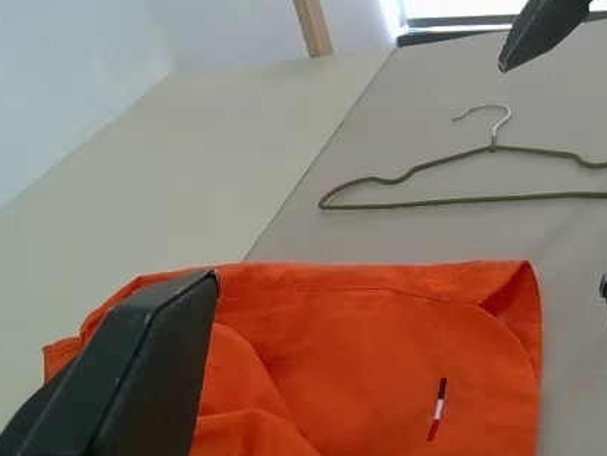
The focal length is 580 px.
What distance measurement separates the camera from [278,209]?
561 mm

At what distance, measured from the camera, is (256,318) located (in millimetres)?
406

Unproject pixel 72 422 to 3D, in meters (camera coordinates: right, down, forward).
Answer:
(-0.024, 0.021, 0.063)

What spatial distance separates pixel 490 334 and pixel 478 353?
0.052 feet

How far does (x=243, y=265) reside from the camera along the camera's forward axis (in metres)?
0.437

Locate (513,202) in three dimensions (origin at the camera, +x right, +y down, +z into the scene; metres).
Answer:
(0.162, -0.020, 0.442)

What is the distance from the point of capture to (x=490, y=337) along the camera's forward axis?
323mm

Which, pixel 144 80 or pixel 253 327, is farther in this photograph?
pixel 144 80

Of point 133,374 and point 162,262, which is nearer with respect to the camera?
point 133,374

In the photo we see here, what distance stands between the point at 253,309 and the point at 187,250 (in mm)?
163

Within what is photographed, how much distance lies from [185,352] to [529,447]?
0.224 m

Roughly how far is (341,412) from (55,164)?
0.671m

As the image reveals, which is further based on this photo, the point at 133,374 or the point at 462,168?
the point at 462,168

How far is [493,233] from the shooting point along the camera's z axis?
1.376ft

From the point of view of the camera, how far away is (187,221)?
60.1 centimetres

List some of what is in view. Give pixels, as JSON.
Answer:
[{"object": "thin olive-grey wire hanger", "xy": [503, 178]}]

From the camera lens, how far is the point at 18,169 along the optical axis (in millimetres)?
796

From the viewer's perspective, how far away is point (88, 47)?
898 millimetres
